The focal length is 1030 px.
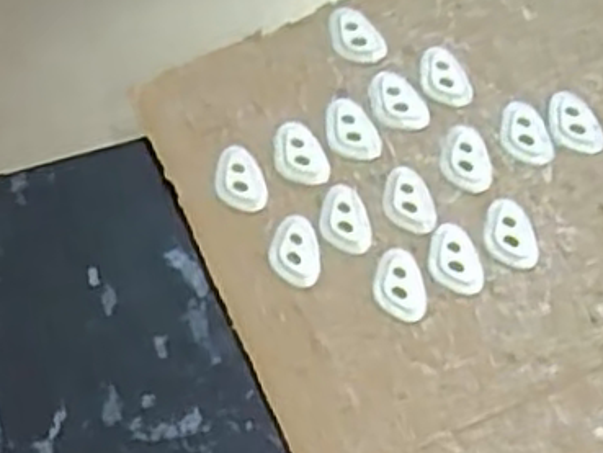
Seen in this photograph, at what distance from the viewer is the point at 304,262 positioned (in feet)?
1.148

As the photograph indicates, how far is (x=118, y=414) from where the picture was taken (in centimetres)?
33.7

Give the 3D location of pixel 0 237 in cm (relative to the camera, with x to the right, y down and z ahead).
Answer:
(-10.7, 0.4, 36.2)

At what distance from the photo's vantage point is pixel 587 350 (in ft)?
1.107

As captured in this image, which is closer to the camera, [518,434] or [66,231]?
[518,434]

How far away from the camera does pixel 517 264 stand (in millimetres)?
348

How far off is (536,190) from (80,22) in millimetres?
198

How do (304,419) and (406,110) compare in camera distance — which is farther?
(406,110)

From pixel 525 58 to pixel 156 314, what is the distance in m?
0.163

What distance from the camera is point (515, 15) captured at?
38.6 cm

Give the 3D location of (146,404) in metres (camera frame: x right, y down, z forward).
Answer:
(-0.052, 0.059, 0.338)

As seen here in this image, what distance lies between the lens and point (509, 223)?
353 millimetres

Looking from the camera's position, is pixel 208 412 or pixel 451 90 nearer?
pixel 208 412

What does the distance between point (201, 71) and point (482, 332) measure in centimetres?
14.1

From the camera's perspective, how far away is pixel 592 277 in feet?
1.138

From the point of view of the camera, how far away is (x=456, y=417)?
13.00 inches

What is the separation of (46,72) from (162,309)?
12.4 cm

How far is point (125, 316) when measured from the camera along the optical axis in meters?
0.352

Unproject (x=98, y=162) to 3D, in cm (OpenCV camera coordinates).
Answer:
(-7.4, -2.3, 37.4)

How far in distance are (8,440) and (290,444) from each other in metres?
0.093

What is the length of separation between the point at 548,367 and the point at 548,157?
75 millimetres
